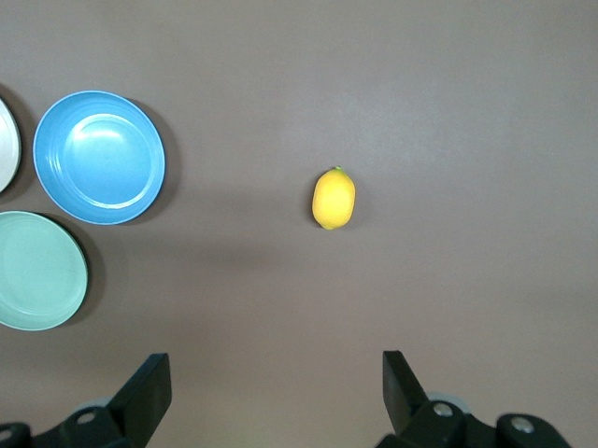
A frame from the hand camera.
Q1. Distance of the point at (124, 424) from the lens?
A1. around 11.2 cm

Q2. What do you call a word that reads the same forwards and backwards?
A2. A palindrome

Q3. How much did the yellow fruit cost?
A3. Can't tell from the photo

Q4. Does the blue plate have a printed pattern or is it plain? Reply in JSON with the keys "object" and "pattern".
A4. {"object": "blue plate", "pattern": "plain"}

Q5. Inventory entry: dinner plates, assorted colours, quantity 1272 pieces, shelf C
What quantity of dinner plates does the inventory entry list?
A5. 1272 pieces

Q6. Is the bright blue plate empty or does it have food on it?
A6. It's empty

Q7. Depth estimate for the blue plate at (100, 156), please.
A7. around 55.4 cm

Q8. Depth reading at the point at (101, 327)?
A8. around 61.4 cm

